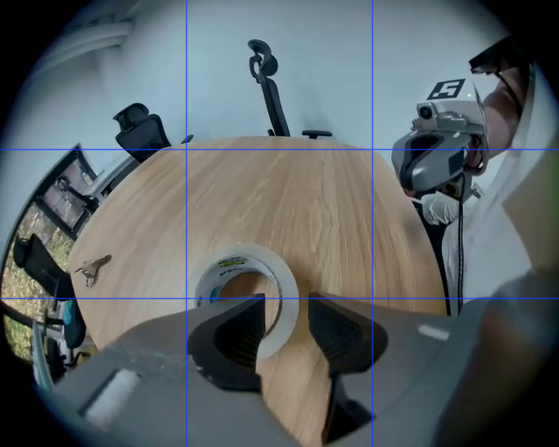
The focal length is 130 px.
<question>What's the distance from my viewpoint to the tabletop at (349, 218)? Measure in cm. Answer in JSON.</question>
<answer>{"value_cm": 21.9}</answer>
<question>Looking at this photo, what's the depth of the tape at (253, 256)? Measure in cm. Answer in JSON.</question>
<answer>{"value_cm": 13.2}</answer>
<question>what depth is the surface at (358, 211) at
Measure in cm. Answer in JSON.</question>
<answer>{"value_cm": 23.0}</answer>
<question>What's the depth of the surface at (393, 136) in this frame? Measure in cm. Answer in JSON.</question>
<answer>{"value_cm": 82.8}</answer>
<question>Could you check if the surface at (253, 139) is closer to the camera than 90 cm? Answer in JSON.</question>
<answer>{"value": true}</answer>
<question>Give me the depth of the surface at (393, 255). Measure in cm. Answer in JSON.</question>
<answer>{"value_cm": 17.2}</answer>
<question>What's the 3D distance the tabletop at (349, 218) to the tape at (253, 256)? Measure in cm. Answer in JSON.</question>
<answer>{"value_cm": 17.9}</answer>
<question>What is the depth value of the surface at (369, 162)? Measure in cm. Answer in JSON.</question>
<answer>{"value_cm": 36.7}</answer>
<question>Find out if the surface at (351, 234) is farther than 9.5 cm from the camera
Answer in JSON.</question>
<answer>{"value": true}</answer>
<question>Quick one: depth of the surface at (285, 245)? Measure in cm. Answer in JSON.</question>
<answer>{"value_cm": 18.8}</answer>
